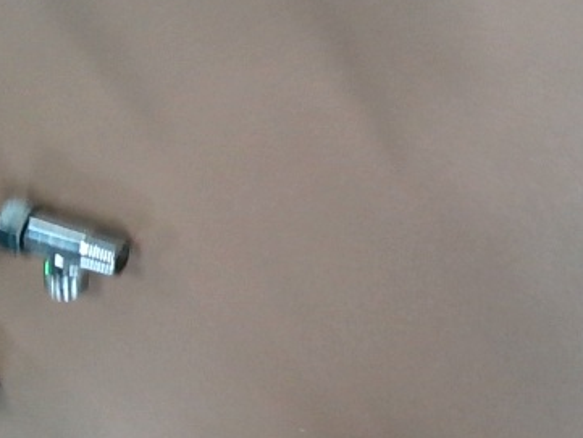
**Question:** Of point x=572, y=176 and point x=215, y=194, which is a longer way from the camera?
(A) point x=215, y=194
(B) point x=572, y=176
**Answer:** A

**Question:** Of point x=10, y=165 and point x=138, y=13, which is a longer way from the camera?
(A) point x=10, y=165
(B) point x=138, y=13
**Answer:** A

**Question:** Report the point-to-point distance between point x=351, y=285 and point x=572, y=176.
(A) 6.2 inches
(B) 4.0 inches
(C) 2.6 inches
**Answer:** B

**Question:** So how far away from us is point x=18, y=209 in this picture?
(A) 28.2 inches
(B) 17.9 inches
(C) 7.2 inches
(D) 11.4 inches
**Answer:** D

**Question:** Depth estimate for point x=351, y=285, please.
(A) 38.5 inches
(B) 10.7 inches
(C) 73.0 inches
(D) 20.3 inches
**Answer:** B

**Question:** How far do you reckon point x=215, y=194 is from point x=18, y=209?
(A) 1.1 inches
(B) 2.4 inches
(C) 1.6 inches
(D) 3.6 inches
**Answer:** D

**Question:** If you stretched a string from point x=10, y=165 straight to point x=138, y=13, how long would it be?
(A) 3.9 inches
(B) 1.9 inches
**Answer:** A

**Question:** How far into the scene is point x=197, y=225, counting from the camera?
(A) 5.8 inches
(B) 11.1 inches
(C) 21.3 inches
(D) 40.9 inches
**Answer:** B

